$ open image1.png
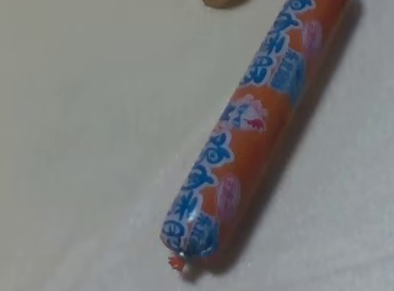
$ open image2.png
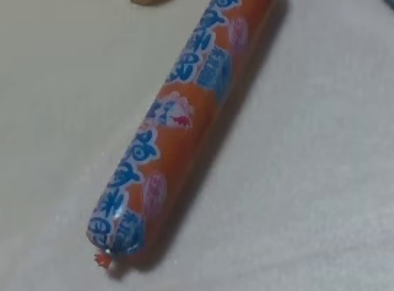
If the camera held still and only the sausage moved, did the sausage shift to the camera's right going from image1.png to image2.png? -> No
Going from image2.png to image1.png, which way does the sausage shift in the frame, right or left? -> Right
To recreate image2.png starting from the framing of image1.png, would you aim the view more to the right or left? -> Right
